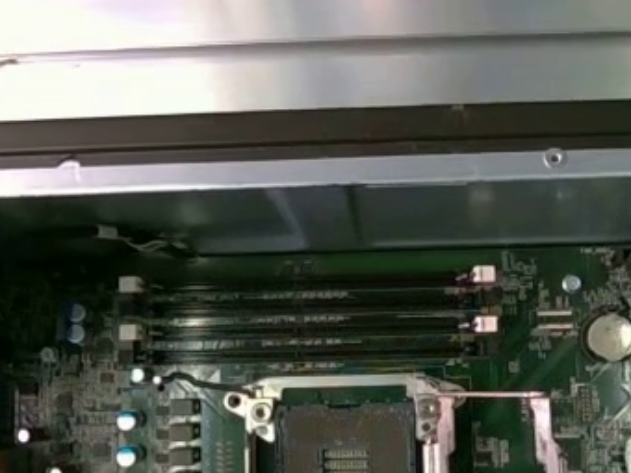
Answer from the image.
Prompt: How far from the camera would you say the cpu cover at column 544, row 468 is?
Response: 29.7 cm

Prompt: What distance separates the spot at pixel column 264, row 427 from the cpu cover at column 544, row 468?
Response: 12.0 cm

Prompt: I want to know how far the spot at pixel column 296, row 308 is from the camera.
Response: 31.9 cm

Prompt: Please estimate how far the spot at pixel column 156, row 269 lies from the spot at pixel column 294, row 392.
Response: 8.1 cm

